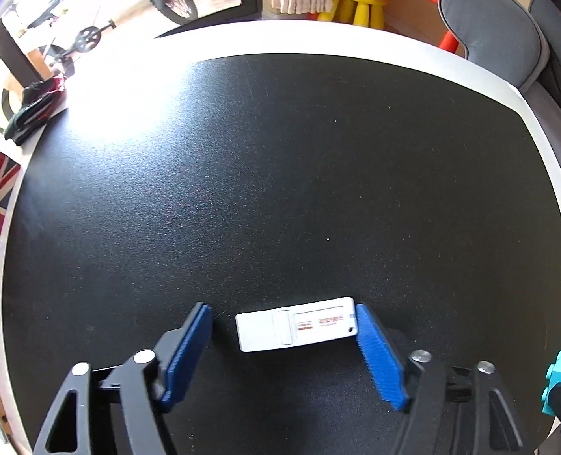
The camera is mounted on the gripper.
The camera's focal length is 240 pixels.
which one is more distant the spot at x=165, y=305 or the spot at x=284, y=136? The spot at x=284, y=136
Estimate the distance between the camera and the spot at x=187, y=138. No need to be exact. 15 cm
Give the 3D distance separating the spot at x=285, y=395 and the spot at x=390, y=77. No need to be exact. 26 cm
